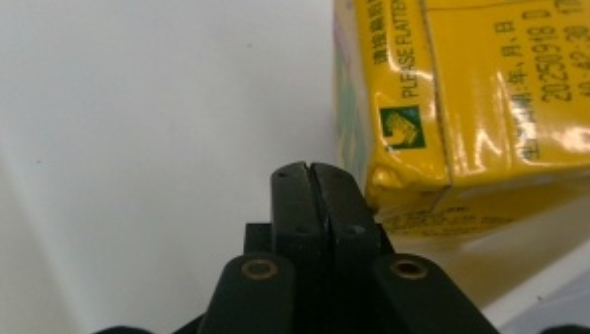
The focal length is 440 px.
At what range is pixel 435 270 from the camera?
7.4 cm

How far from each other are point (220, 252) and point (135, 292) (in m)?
0.039

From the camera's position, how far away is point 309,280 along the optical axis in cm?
7.9

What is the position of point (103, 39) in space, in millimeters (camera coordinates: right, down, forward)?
(-91, -61, 207)

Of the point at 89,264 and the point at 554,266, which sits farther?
the point at 89,264

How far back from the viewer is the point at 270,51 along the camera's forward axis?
195mm

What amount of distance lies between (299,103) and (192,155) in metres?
0.050

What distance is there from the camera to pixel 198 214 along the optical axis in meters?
0.179

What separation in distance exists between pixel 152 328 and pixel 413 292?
5.24 inches

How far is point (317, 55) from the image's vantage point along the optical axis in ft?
0.627

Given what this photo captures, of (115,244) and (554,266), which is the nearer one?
(554,266)

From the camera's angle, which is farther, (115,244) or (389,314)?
(115,244)

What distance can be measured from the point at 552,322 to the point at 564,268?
0.085 metres

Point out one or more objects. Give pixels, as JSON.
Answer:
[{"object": "yellow drink carton pack", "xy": [486, 75]}]

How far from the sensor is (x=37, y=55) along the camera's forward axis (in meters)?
0.209

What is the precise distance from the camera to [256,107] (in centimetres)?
18.8

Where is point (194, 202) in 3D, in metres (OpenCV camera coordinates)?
(-0.042, 0.015, 0.181)

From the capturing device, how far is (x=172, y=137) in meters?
0.190
